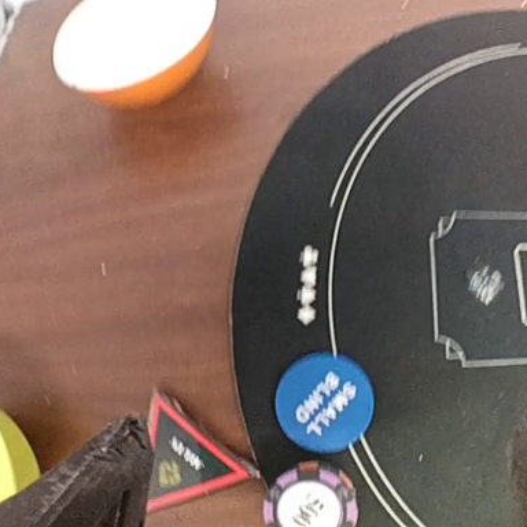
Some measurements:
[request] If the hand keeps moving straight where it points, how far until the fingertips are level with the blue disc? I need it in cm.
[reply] 9.2 cm.
